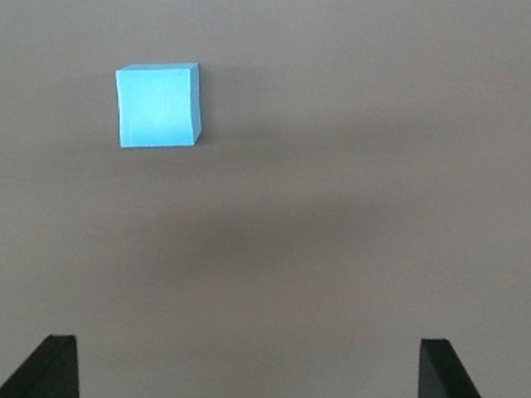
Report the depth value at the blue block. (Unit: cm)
approx. 43.9 centimeters
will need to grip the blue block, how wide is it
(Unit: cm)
approx. 5.9 centimeters
